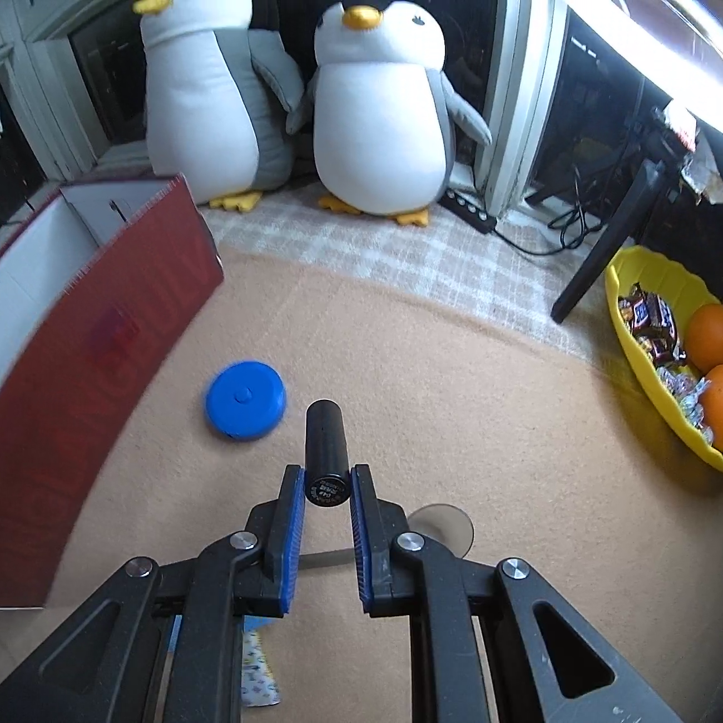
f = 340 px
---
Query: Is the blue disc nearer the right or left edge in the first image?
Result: Left.
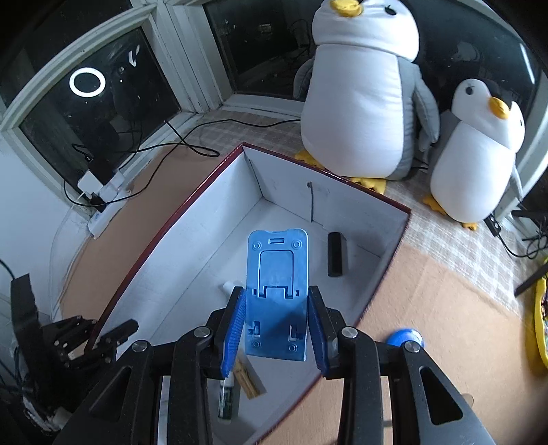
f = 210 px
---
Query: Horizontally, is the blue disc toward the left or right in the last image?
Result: Right.
